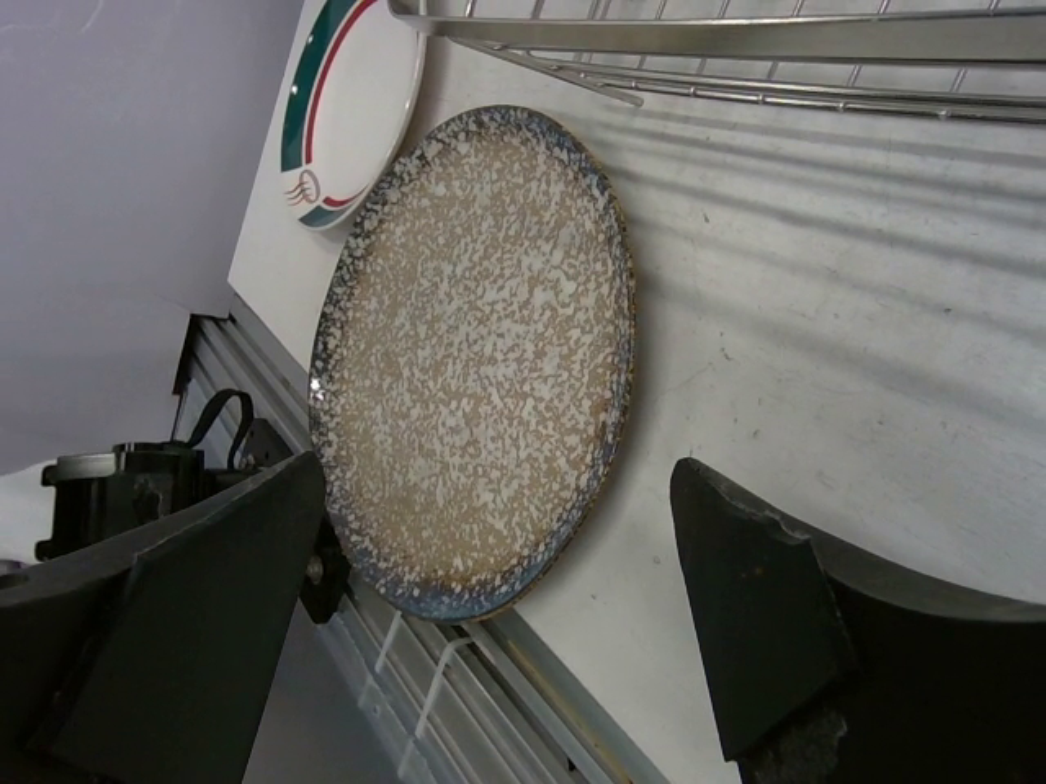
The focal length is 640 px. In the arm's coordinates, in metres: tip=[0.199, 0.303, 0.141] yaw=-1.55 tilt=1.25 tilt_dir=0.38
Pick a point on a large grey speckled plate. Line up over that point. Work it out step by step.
Large grey speckled plate: pixel (469, 387)
Spot straight below the gripper: (755, 496)
Offset right in the picture: about -0.151 m
Offset up in the picture: about 0.063 m
Picture right, in the arm's axes = (cos(yaw), sin(yaw)) = (cos(-1.55), sin(-1.55)) = (0.021, -1.000)
Picture up, in the arm's axes = (-sin(yaw), cos(yaw)) = (1.000, 0.021)
Move = offset right * picture right + offset up * picture up = -0.151 * (0.021, -1.000) + 0.063 * (1.000, 0.021) = (0.060, 0.152) m
New position = tip + move = (0.199, 0.303) + (0.060, 0.152) = (0.259, 0.455) m
Distance to move = sqrt(0.060^2 + 0.152^2) = 0.163 m
Lined up to begin with (within 0.02 m)? 0.163 >= 0.02, so no
